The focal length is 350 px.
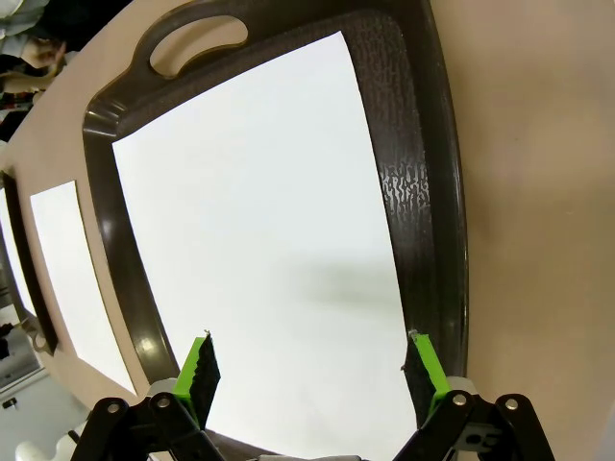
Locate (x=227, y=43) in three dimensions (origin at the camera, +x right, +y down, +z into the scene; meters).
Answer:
(-0.051, -0.121, 0.185)

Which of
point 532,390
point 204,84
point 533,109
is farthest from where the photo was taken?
point 204,84

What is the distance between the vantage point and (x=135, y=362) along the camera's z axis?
0.370 metres

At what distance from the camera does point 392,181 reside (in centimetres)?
16.3

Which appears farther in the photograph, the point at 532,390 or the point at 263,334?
the point at 263,334

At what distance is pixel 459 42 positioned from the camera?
0.431ft

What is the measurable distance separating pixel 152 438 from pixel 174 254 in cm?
18.7

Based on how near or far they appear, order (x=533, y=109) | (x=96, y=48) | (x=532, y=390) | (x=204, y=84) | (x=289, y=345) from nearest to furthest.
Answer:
(x=533, y=109) → (x=532, y=390) → (x=204, y=84) → (x=289, y=345) → (x=96, y=48)

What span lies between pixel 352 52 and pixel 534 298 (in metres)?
0.152

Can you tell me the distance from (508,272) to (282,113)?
145 millimetres

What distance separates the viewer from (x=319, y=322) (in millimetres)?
207

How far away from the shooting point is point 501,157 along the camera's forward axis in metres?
0.139

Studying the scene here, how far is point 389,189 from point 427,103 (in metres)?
0.046

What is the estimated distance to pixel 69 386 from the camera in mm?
640

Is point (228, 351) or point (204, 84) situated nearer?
point (204, 84)

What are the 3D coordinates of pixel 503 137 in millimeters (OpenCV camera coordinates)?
(87, -47, 136)

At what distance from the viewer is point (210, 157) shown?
0.215 meters

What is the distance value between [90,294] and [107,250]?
0.541 feet

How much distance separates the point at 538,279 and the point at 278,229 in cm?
14.6

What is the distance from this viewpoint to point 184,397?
0.325ft

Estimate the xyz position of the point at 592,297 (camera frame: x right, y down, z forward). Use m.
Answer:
(0.139, 0.028, 0.129)

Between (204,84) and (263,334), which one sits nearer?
(204,84)

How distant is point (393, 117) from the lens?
0.507 feet
